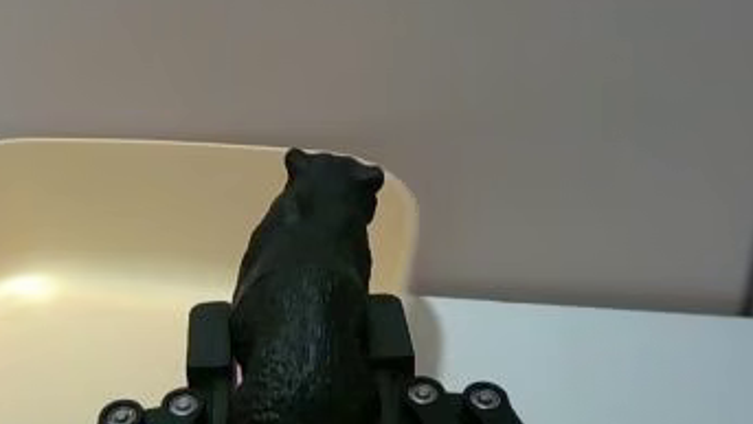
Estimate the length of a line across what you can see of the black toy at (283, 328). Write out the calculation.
Physical size ≈ 2.4 cm
Edge pixels: (233, 327), (364, 331)
Size in pixels = √((364 − 233)² + (331 − 327)²) = 131 px
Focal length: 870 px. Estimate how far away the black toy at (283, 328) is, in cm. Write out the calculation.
Distance from the camera = focal length × physical size ÷ size in pixels = 870 × 2.4 ÷ 131 = 15.9 cm
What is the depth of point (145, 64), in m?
0.378
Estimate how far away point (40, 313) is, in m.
0.428
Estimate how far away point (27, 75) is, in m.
0.398
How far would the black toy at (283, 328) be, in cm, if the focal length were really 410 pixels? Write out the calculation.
Distance from the camera = focal length × physical size ÷ size in pixels = 410 × 2.4 ÷ 131 = 7.5 cm
